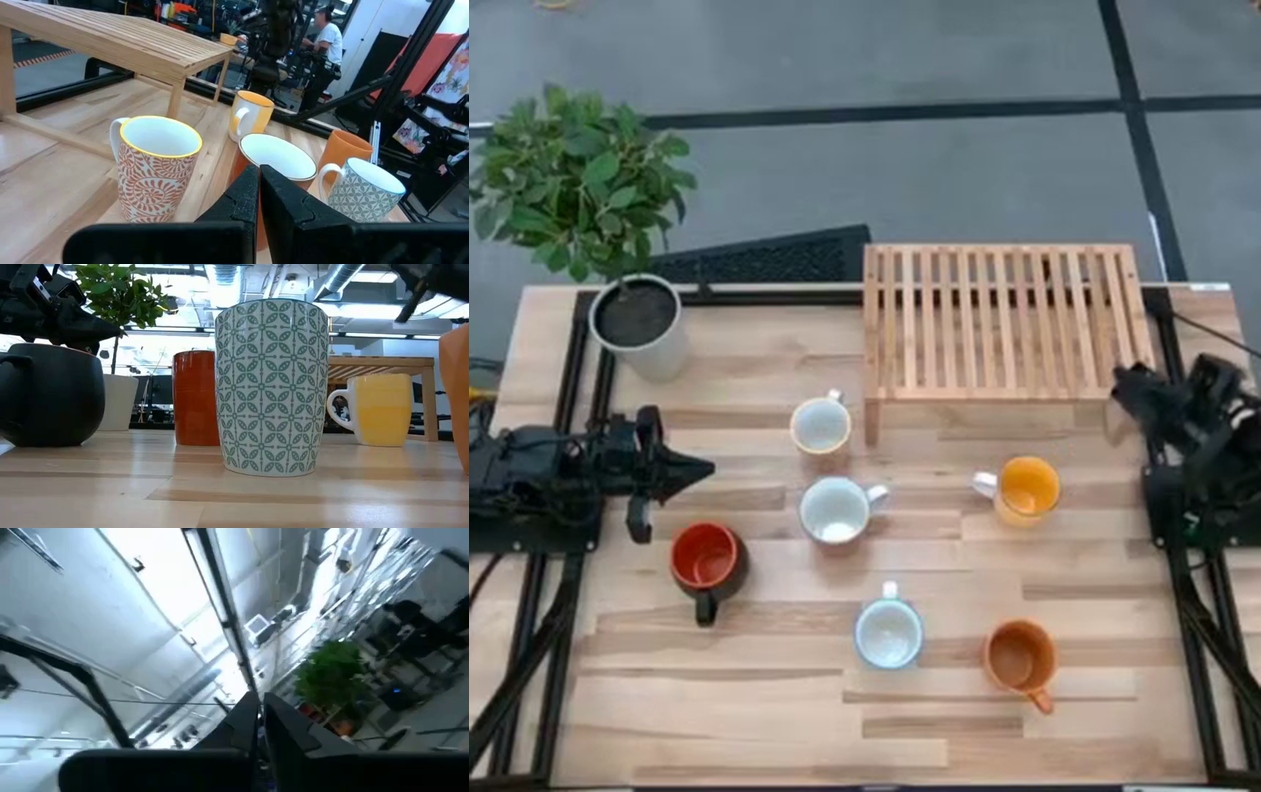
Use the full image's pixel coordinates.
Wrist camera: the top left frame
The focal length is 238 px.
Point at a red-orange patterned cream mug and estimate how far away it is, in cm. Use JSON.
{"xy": [157, 177], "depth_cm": 23.3}
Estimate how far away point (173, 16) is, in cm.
502.2
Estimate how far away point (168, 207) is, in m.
0.267
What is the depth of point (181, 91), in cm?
31.7
